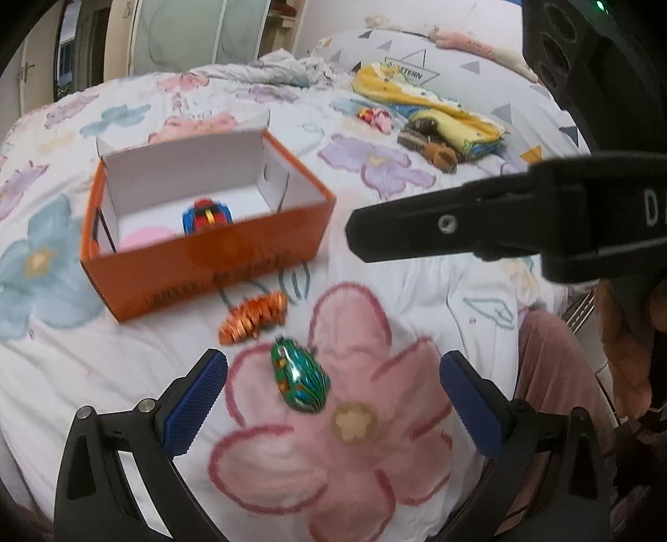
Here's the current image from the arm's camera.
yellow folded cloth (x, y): (430, 104)
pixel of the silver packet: not in this picture
